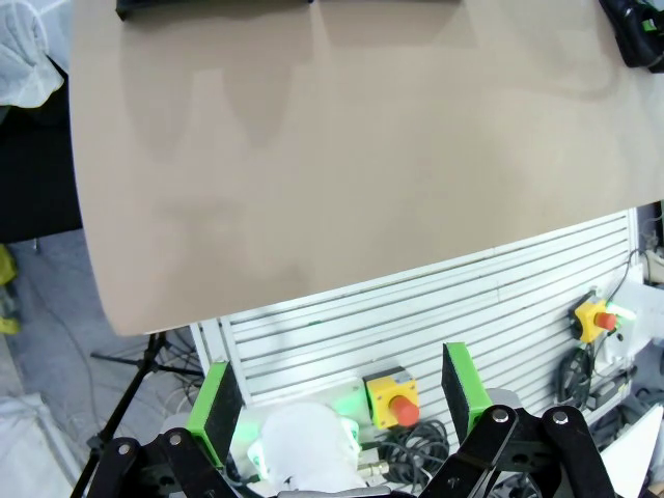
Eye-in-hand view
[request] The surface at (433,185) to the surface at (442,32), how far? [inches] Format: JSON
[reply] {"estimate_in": 8.5}
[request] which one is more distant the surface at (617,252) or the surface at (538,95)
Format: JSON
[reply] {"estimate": "surface at (617,252)"}
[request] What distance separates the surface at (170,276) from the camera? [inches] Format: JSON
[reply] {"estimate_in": 15.0}
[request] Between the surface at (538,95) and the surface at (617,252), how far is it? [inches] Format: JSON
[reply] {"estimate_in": 21.0}
